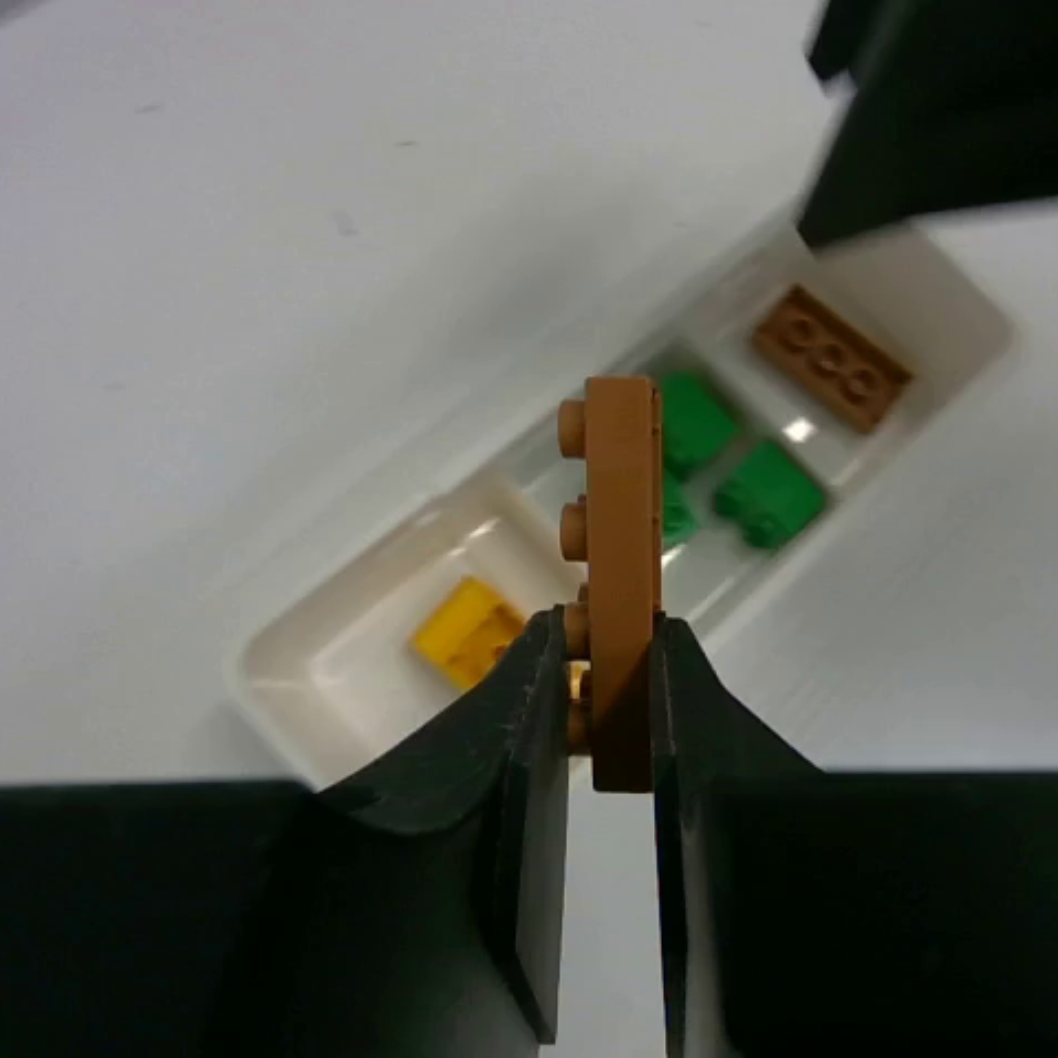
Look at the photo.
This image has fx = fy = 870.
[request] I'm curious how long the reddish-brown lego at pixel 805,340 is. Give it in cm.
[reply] It's about 6.1 centimetres long.
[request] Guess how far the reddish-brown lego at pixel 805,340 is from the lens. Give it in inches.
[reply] Depth: 13.7 inches.
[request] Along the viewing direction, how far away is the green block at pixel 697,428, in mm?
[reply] Roughly 308 millimetres from the viewpoint.
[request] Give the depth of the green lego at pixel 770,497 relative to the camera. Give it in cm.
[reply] The green lego at pixel 770,497 sits about 30.5 centimetres away.
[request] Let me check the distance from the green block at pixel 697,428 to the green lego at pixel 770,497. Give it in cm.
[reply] About 3.5 centimetres, straight-line.
